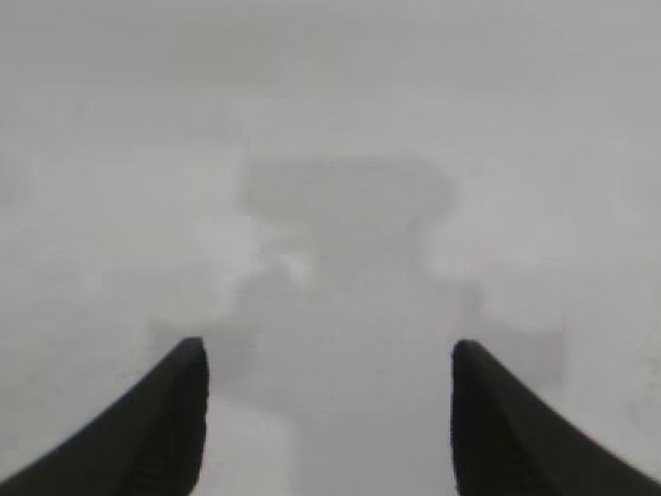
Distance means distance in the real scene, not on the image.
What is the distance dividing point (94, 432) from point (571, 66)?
25.8 centimetres

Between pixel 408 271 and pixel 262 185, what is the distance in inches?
2.96

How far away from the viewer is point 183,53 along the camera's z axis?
0.290m

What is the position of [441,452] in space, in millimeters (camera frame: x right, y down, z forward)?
(46, 85, 266)

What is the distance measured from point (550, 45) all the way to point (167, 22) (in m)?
0.177

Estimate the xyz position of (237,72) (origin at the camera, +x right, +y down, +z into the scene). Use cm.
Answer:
(-4.3, -8.1, 28.6)

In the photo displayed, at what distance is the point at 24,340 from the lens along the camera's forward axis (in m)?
0.277

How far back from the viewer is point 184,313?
27.5 centimetres

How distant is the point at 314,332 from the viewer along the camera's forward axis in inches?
10.69

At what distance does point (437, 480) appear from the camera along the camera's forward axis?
264 mm

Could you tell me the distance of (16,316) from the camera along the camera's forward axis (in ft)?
0.912

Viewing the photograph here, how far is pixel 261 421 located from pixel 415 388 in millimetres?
67

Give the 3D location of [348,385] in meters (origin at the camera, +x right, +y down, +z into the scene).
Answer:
(0.008, 0.059, 0.269)

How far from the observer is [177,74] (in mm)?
289

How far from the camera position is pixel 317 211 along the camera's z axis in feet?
0.906

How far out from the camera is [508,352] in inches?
10.56

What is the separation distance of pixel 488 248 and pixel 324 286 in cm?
7.3

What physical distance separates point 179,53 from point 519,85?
156 mm
